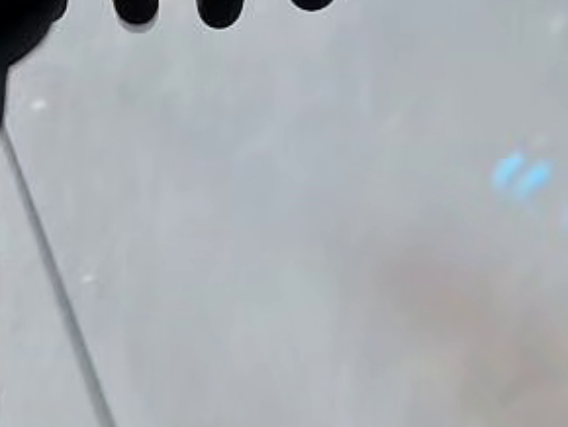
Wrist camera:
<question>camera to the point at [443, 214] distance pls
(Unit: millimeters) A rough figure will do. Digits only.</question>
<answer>382</answer>
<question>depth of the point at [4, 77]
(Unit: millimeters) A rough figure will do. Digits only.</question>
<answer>65</answer>
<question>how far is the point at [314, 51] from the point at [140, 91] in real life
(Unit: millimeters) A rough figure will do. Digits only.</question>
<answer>134</answer>
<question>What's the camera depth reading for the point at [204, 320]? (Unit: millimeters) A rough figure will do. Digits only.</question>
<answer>412</answer>
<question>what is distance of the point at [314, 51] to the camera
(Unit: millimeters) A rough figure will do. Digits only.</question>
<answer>410</answer>
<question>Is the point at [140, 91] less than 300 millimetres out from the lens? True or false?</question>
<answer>false</answer>
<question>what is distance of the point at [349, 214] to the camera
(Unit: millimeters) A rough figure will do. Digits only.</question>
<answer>395</answer>
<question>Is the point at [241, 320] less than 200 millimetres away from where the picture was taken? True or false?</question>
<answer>false</answer>
